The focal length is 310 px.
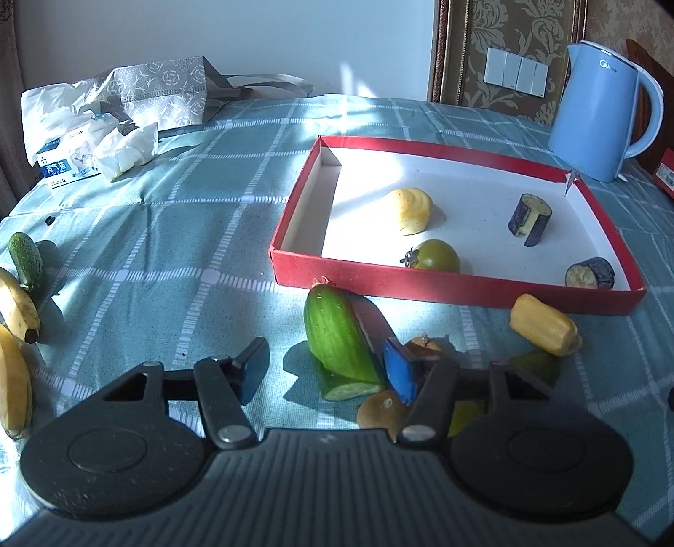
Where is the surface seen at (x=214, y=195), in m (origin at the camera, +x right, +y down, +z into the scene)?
(-0.113, -0.072, 0.296)

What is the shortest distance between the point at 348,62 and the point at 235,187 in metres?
0.537

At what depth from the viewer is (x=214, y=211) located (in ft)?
0.903

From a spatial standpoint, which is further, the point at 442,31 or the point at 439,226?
the point at 442,31

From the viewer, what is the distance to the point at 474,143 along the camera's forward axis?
0.402 metres

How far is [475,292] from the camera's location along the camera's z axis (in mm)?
187

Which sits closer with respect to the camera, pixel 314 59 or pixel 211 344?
pixel 211 344

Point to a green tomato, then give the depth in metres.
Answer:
(436,255), 0.190 metres

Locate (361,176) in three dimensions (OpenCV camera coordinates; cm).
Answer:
(3.6, -9.5, 31.4)

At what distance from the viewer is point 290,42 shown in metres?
0.593

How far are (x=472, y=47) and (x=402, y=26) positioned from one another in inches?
6.52

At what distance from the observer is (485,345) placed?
0.180m

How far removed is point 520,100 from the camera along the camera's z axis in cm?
57.2

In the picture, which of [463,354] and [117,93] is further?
[117,93]

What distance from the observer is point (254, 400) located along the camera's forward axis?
0.509 ft

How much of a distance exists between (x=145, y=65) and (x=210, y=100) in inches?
5.43

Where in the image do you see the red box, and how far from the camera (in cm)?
(442, 290), 19.1 cm

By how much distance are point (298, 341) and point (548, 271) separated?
21.4 cm

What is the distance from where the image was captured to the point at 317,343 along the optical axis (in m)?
0.156
